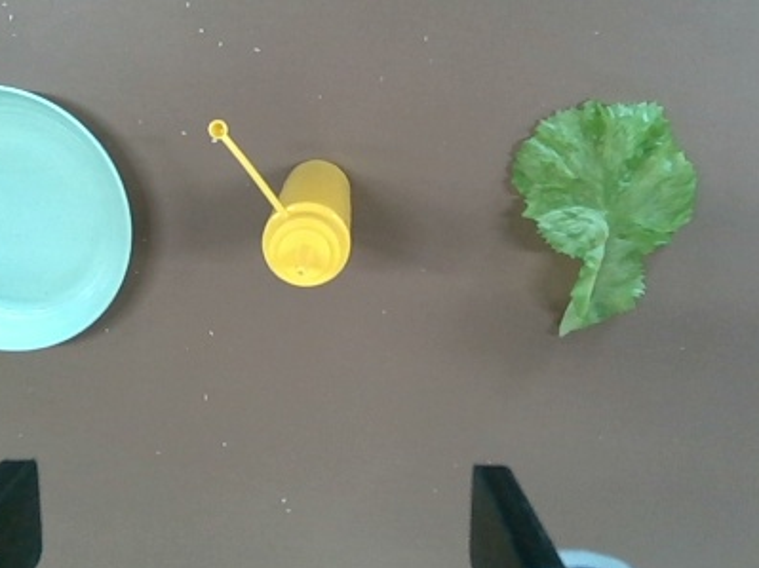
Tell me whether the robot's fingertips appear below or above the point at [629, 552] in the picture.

The robot's fingertips appear above the point at [629, 552] in the picture.

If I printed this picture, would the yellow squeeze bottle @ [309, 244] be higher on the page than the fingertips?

Yes.

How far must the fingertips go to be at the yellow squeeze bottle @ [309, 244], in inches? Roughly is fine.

Looks like 9 inches.

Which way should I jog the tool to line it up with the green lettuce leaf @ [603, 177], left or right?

Right.

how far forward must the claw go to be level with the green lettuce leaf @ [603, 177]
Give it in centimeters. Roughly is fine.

About 35 centimeters along the axis.

